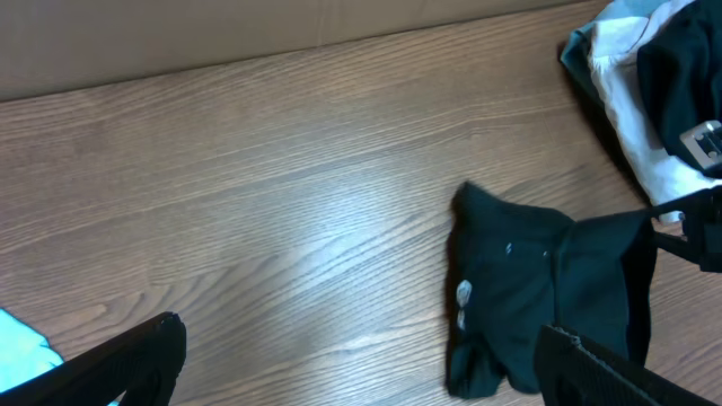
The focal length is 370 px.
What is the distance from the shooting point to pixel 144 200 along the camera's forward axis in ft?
1.377

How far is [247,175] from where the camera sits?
1.461ft

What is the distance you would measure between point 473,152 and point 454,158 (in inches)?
1.19

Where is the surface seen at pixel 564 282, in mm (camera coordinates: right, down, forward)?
(220, 85, 396)

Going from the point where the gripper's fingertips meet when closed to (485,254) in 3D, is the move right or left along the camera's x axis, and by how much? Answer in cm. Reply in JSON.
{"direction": "right", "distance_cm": 13.9}

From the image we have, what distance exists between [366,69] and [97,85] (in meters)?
0.336

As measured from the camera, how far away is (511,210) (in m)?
0.440

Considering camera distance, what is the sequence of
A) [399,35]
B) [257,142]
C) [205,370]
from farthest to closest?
1. [399,35]
2. [257,142]
3. [205,370]

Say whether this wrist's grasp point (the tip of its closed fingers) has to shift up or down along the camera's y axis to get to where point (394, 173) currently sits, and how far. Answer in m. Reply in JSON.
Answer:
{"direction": "up", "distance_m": 0.074}

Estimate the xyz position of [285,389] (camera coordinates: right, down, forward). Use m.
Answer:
(-0.084, 0.205, 0.402)

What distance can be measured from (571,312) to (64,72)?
62.0 cm

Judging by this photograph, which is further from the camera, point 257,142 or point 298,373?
point 257,142

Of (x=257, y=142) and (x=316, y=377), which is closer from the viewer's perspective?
(x=316, y=377)

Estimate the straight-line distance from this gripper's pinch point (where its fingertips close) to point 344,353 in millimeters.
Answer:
353

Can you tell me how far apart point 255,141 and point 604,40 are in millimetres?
483

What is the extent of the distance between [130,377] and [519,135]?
0.539 metres

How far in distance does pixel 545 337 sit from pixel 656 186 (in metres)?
0.545

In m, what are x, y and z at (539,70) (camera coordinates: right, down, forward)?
(0.268, -0.202, 0.550)

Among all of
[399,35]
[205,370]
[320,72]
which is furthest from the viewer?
[399,35]

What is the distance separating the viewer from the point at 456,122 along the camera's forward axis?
508mm

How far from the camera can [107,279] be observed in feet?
1.299

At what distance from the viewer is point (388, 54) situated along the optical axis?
51.4 cm

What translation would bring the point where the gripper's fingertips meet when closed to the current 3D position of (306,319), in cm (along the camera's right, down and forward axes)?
(-6.4, 9.9, 32.5)

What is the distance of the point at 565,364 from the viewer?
8.1cm

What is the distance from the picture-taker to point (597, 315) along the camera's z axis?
39.3cm

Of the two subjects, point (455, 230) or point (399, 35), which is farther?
point (399, 35)

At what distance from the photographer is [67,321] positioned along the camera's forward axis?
38.1 centimetres
